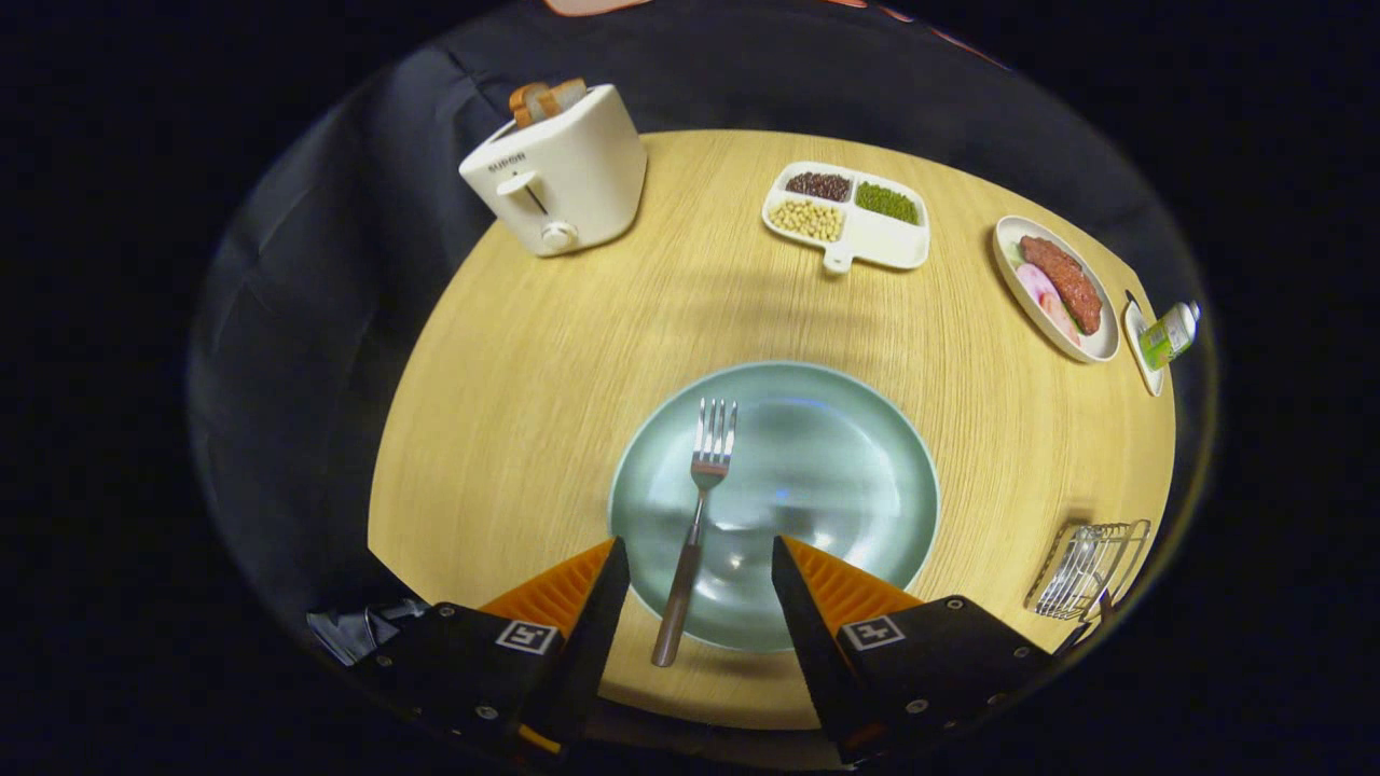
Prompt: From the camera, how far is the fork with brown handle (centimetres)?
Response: Approximately 23.7 cm

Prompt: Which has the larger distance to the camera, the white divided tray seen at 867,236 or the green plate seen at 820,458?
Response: The white divided tray

